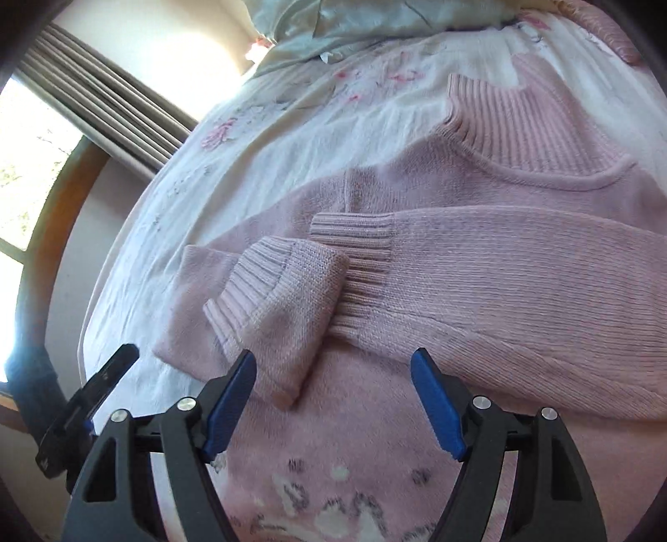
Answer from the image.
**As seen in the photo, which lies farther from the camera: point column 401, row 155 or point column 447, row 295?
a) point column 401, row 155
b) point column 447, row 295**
a

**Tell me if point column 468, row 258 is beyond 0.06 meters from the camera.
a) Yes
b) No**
a

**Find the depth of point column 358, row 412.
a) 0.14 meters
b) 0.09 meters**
a

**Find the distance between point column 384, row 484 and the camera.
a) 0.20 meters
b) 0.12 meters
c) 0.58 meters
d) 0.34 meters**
b

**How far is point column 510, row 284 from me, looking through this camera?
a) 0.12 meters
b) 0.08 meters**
a

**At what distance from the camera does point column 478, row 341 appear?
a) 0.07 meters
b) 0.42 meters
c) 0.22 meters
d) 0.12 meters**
d

